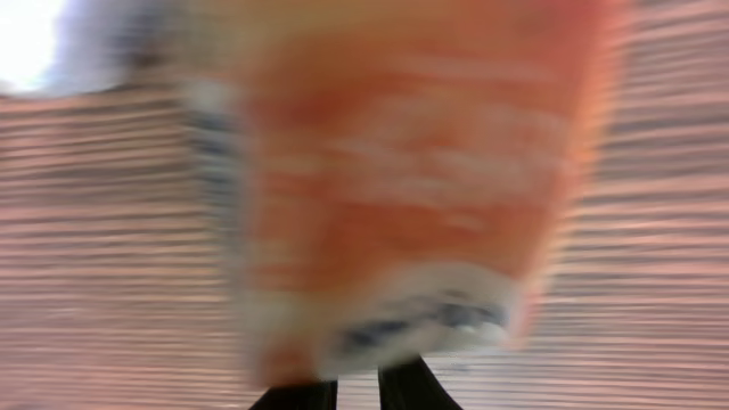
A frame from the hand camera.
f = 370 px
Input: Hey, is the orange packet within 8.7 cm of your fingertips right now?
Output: Yes
